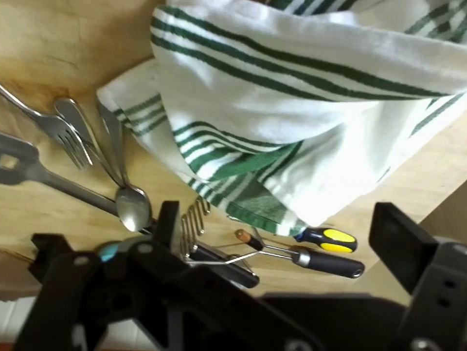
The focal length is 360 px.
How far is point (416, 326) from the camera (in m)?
0.07
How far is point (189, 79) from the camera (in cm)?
27.5
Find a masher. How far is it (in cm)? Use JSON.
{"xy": [326, 263], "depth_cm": 51.3}
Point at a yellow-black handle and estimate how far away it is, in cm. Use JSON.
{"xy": [335, 240], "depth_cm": 48.3}
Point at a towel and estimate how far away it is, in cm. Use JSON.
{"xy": [282, 107], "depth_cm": 25.7}
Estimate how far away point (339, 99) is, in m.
0.24
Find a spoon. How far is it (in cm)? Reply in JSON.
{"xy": [133, 206], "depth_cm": 42.4}
